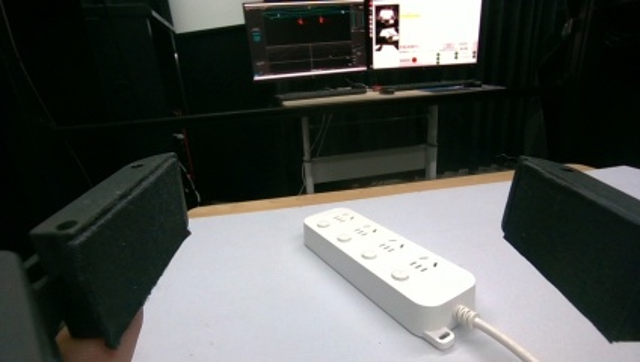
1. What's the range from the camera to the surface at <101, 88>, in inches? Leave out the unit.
46.5
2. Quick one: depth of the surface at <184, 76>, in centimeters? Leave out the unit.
205.4
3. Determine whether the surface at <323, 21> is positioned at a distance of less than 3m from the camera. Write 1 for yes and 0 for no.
1
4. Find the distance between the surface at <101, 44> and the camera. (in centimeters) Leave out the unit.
132.3
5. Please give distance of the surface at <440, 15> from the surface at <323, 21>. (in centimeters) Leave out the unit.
63.9
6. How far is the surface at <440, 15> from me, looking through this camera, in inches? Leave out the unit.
69.8
